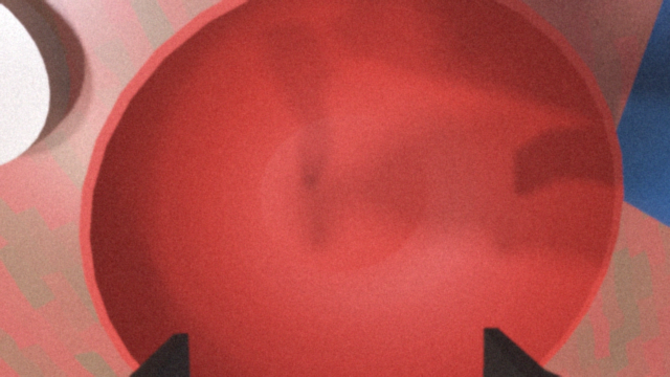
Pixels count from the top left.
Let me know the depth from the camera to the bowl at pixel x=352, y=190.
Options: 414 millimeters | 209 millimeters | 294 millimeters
209 millimeters
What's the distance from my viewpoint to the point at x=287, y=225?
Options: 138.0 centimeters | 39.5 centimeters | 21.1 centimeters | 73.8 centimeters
21.1 centimeters
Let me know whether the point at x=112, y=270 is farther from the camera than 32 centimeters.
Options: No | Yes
No
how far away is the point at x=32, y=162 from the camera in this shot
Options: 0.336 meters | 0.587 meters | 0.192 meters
0.192 meters
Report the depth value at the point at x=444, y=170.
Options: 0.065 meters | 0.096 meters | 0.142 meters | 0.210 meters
0.210 meters
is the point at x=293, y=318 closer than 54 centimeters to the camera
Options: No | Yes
Yes
